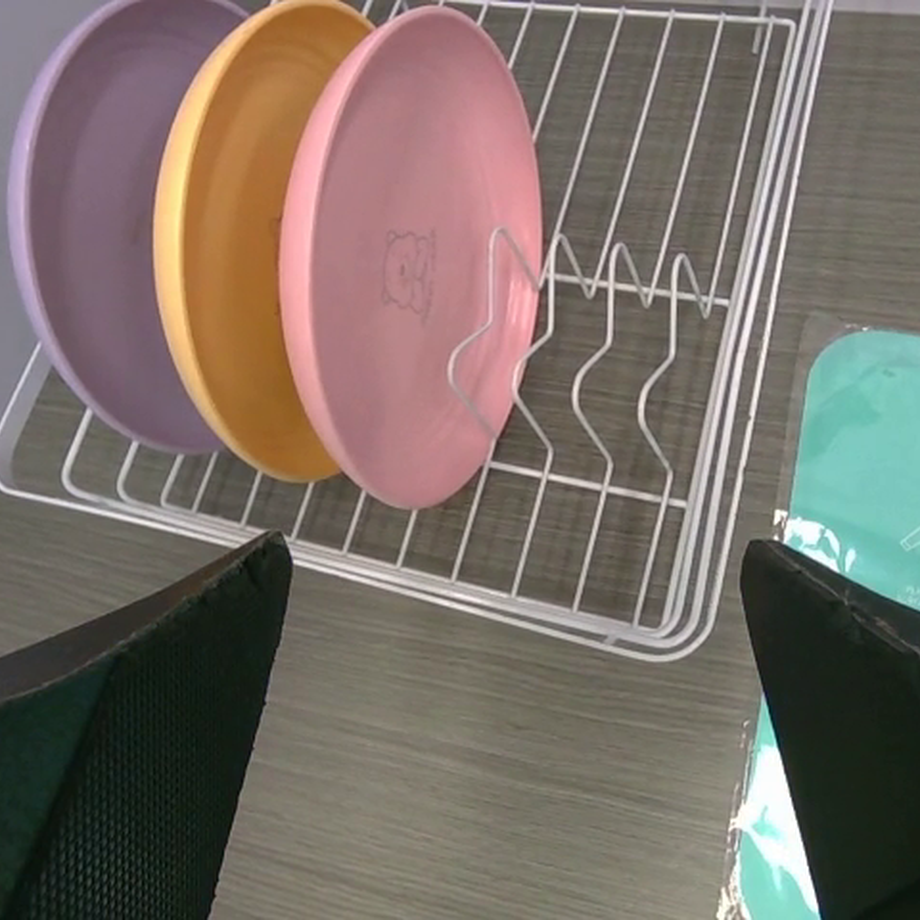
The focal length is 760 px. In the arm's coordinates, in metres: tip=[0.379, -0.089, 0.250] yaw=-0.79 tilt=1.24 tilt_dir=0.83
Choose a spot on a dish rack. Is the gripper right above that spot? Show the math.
Dish rack: pixel (591, 531)
Going straight down, the gripper lands at: (594, 666)
Gap right in the picture ≈ 0.000 m
Gap up in the picture ≈ 0.066 m
Picture right, in the arm's axes = (cos(yaw), sin(yaw)) = (cos(-0.79), sin(-0.79)) = (0.704, -0.710)
Picture up, in the arm's axes = (-sin(yaw), cos(yaw)) = (0.710, 0.704)
Move = gap right · picture right + gap up · picture up = 0.000 · (0.704, -0.710) + 0.066 · (0.710, 0.704) = (0.047, 0.046) m
Target = tip + move = (0.379, -0.089) + (0.047, 0.046) = (0.426, -0.043) m
Distance to move = √(0.047² + 0.046²) = 0.066 m
Lined up (within 0.02 m)? 0.066 ≥ 0.02, so no
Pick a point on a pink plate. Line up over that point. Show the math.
Pink plate: pixel (416, 161)
Going straight down, the gripper lands at: (594, 666)
Gap right in the picture ≈ -0.061 m
Gap up in the picture ≈ 0.193 m
Picture right, in the arm's axes = (cos(yaw), sin(yaw)) = (cos(-0.79), sin(-0.79)) = (0.704, -0.710)
Picture up, in the arm's axes = (-sin(yaw), cos(yaw)) = (0.710, 0.704)
Move = gap right · picture right + gap up · picture up = -0.061 · (0.704, -0.710) + 0.193 · (0.710, 0.704) = (0.094, 0.179) m
Target = tip + move = (0.379, -0.089) + (0.094, 0.179) = (0.473, 0.090) m
Distance to move = √(0.094² + 0.179²) = 0.202 m
Lined up before the move (within 0.02 m)? 0.202 ≥ 0.02, so no
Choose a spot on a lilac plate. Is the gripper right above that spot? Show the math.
Lilac plate: pixel (106, 96)
Going straight down, the gripper lands at: (594, 666)
Gap right in the picture ≈ -0.171 m
Gap up in the picture ≈ 0.196 m
Picture right, in the arm's axes = (cos(yaw), sin(yaw)) = (cos(-0.79), sin(-0.79)) = (0.704, -0.710)
Picture up, in the arm's axes = (-sin(yaw), cos(yaw)) = (0.710, 0.704)
Move = gap right · picture right + gap up · picture up = -0.171 · (0.704, -0.710) + 0.196 · (0.710, 0.704) = (0.019, 0.259) m
Target = tip + move = (0.379, -0.089) + (0.019, 0.259) = (0.398, 0.170) m
Distance to move = √(0.019² + 0.259²) = 0.260 m
Lined up (within 0.02 m)? 0.260 ≥ 0.02, so no
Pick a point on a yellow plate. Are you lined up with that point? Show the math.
Yellow plate: pixel (246, 106)
Going straight down, the gripper lands at: (594, 666)
Gap right in the picture ≈ -0.112 m
Gap up in the picture ≈ 0.184 m
Picture right, in the arm's axes = (cos(yaw), sin(yaw)) = (cos(-0.79), sin(-0.79)) = (0.704, -0.710)
Picture up, in the arm's axes = (-sin(yaw), cos(yaw)) = (0.710, 0.704)
Move = gap right · picture right + gap up · picture up = -0.112 · (0.704, -0.710) + 0.184 · (0.710, 0.704) = (0.052, 0.209) m
Target = tip + move = (0.379, -0.089) + (0.052, 0.209) = (0.431, 0.120) m
Distance to move = √(0.052² + 0.209²) = 0.215 m
Lined up (within 0.02 m)? 0.215 ≥ 0.02, so no
